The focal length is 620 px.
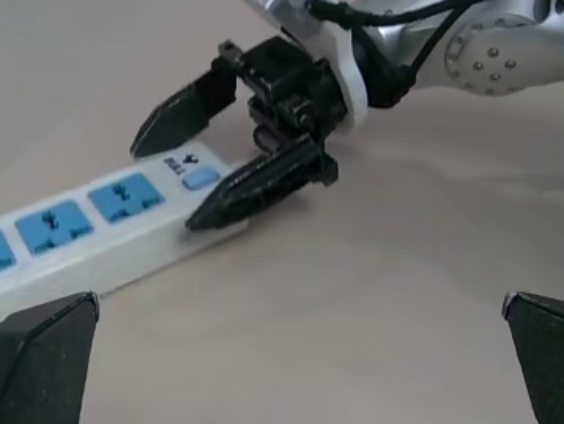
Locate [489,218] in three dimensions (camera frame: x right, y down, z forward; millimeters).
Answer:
(122, 4, 376)

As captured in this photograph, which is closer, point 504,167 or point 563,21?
point 563,21

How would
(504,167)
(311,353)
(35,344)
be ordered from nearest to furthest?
(35,344) < (311,353) < (504,167)

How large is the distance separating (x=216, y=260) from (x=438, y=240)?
0.13m

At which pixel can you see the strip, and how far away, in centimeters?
(51, 227), 32.8 centimeters

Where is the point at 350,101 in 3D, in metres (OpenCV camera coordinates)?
(0.037, -0.060, 0.349)

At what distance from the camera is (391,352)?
0.30 metres

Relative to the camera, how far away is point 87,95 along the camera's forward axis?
1.595 ft

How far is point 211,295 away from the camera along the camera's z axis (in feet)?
1.07

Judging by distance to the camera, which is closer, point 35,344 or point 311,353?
point 35,344

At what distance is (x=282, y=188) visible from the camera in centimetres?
34.1

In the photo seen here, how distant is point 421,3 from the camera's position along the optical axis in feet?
1.13

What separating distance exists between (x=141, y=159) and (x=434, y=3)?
18.8cm

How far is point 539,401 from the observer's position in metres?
0.09

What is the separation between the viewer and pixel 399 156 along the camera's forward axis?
422 mm

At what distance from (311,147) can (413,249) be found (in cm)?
8.2

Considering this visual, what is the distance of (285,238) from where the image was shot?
1.187 feet

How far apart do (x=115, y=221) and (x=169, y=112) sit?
0.08 meters
